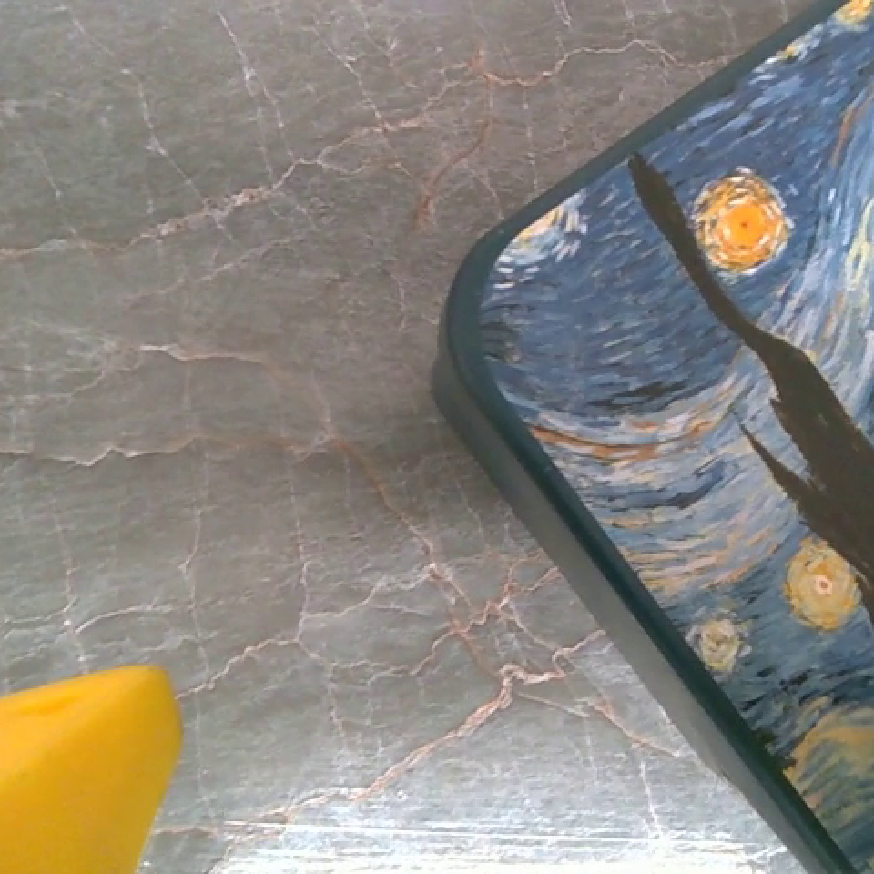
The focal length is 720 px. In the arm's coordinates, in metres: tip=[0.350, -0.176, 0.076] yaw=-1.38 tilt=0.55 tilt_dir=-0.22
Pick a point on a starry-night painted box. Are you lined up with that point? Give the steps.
Starry-night painted box: at (825, 419)
Where the gripper would land: (467, 611)
Error right in the image ≈ 0.038 m
Error up in the image ≈ 0.037 m
Image right, in the arm's axes = (cos(yaw), sin(yaw)) = (cos(-1.38), sin(-1.38)) = (0.190, -0.982)
Image up, in the arm's axes = (-sin(yaw), cos(yaw)) = (0.982, 0.190)
Move = error right · image right + error up · image up = 0.038 · (0.190, -0.982) + 0.037 · (0.982, 0.190) = (0.044, -0.030) m
Target = tip + move = (0.350, -0.176) + (0.044, -0.030) = (0.394, -0.206) m
Distance to move = √(0.044² + (-0.030)²) = 0.053 m
Lined up (within 0.02 m)? 0.053 ≥ 0.02, so no
